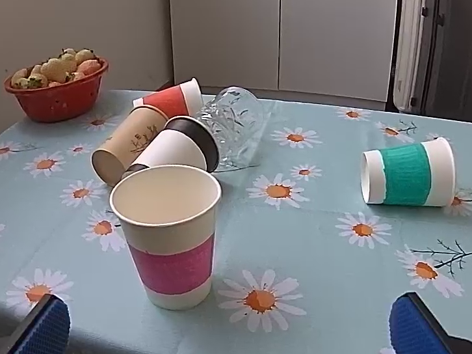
1. Compute the real length of the pink-banded paper cup located at (x=170, y=235). Report lengths in cm. Digits only.
10.5
2. The pink-banded paper cup located at (x=170, y=235): how wide? Report lengths in cm. Digits only.
6.3
3. hey which is further back, the daisy-print table or the black-banded white cup located at (x=181, y=148)
black-banded white cup
4. The kraft cup located at (x=127, y=146) and the green-banded cup located at (x=408, y=172): which one is nearer to the camera?
green-banded cup
5. Would you say the pink-banded paper cup located at (x=170, y=235) or the red cup located at (x=168, y=97) is farther from the camera?
red cup
